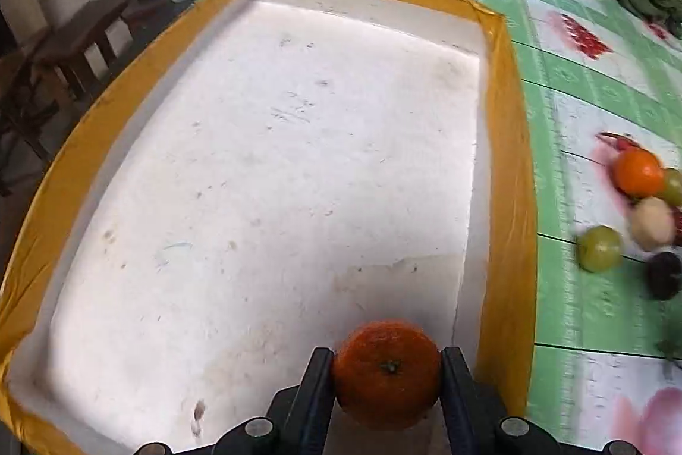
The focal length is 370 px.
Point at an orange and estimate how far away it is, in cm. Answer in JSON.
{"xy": [385, 371], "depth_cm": 10.2}
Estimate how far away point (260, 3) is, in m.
0.213
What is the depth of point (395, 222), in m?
0.166
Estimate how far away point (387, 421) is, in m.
0.102
